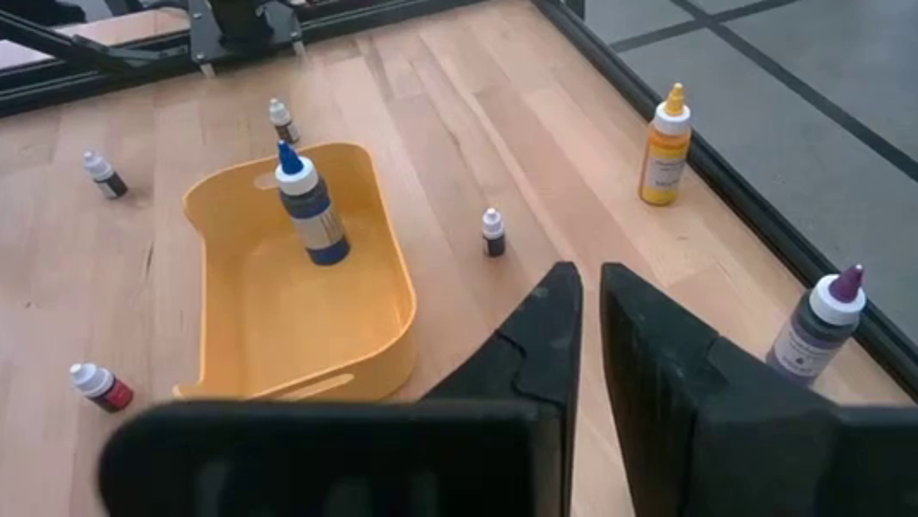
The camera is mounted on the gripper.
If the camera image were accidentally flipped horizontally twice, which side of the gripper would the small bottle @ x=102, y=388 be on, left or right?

Left

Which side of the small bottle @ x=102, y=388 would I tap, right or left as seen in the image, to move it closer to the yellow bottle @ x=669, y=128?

Left

